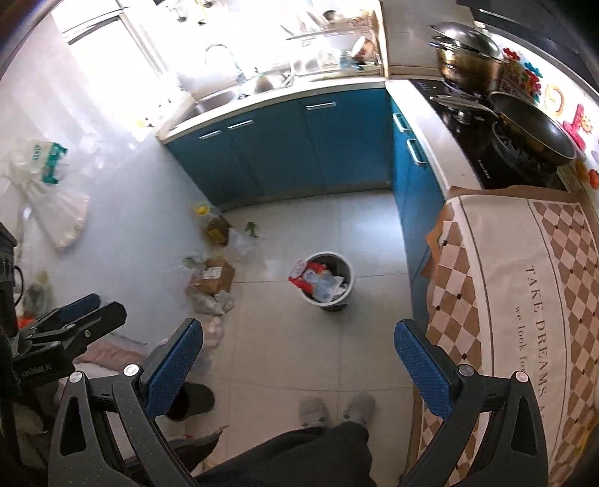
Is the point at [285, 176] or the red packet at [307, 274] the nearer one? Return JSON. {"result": "red packet at [307, 274]"}
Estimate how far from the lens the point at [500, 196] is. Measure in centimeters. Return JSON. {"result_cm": 39.0}
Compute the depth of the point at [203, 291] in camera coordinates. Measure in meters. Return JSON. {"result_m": 1.265}
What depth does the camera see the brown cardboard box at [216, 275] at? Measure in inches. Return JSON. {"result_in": 49.8}
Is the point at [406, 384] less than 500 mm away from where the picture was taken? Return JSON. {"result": false}
